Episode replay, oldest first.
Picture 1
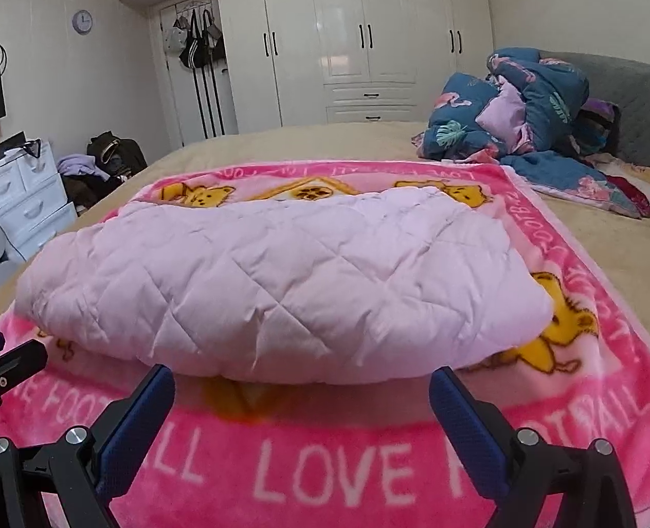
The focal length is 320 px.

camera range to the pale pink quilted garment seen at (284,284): 24.7 cm
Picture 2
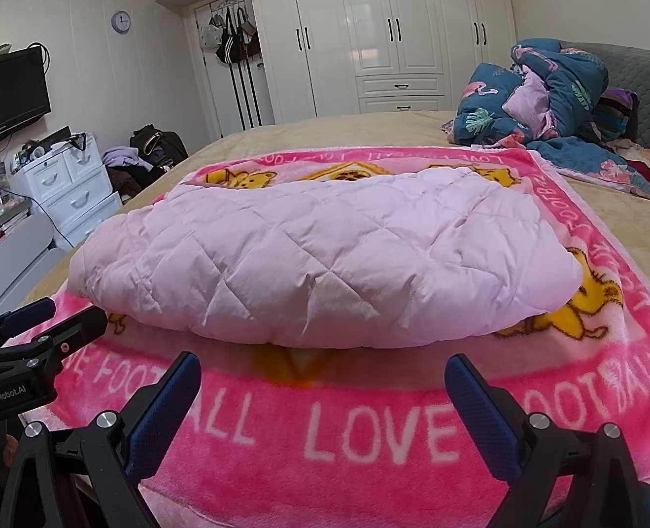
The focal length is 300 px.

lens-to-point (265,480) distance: 18.0 cm
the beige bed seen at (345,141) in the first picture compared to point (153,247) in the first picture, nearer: point (153,247) in the first picture
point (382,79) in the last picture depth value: 231.7 cm
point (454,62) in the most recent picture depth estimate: 211.1 cm
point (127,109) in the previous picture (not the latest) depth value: 235.2 cm
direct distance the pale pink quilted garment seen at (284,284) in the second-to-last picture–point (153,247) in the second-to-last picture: 15.6 cm
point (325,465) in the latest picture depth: 18.8 cm
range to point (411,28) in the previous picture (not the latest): 209.1 cm
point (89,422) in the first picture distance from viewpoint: 21.7 cm
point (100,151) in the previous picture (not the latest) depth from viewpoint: 179.2 cm
